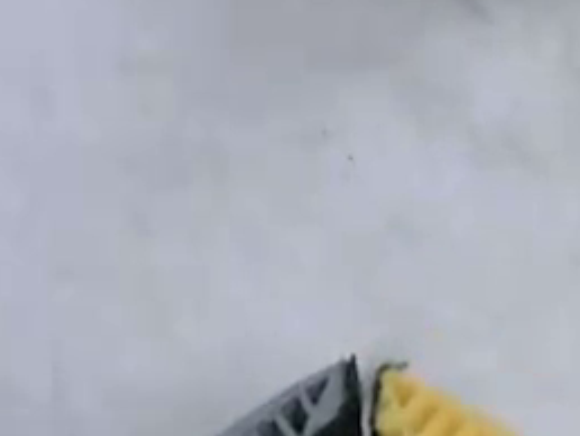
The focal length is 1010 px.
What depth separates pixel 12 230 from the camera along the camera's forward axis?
227 mm

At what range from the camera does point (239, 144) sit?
8.67 inches

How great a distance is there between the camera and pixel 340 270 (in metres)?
0.202

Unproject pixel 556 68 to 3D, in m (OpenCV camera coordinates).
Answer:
(0.055, -0.031, 0.205)

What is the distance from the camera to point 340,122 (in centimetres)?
21.6

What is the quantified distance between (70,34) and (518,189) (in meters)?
0.112

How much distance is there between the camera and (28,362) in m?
0.213

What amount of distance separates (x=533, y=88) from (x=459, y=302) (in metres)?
0.048

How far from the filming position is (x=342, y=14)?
0.226 m

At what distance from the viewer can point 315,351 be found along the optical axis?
0.197 m

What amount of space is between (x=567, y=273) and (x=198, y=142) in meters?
0.085

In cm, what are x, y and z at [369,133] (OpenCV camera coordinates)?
(1.7, -1.8, 21.3)

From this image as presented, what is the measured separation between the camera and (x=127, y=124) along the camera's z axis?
230mm

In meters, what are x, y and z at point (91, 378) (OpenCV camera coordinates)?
(-0.039, 0.032, 0.208)

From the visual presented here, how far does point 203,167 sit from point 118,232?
22mm

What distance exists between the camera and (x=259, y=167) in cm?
21.7

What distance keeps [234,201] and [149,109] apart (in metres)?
0.032
